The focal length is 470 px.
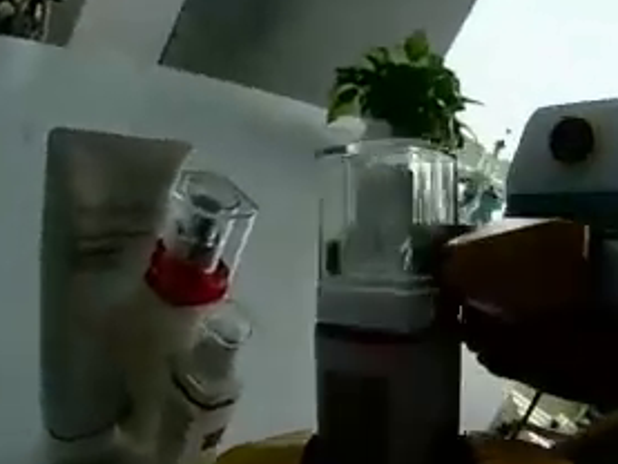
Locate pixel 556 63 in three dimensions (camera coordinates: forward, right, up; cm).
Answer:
(206.0, 124.7, 86.9)

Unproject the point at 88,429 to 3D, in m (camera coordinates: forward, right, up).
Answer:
(0.205, -0.115, -0.098)

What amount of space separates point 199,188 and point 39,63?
2.759 feet

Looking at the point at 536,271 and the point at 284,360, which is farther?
the point at 284,360

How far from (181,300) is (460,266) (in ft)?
0.471

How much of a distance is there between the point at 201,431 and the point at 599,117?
237mm

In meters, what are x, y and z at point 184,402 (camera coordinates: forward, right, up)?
(0.206, -0.060, -0.079)

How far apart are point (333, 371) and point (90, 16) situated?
2.856m

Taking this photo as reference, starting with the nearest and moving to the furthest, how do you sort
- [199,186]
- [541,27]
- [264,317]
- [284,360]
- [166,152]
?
[166,152] → [199,186] → [284,360] → [264,317] → [541,27]

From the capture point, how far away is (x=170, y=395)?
21.2 centimetres

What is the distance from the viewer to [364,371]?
10.1cm

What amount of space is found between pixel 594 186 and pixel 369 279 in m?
0.134

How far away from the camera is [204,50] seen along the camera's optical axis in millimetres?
3302

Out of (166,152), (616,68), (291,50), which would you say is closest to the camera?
(166,152)

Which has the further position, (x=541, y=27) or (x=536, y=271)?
(x=541, y=27)

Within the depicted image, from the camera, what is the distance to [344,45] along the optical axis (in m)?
2.711

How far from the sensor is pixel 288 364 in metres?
0.384

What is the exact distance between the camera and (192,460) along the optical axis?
224mm

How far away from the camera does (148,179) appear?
0.562 feet

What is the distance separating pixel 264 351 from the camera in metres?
0.387

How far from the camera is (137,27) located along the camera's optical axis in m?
2.575

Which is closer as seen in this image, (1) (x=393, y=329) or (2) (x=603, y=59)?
(1) (x=393, y=329)

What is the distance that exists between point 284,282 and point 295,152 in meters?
0.546
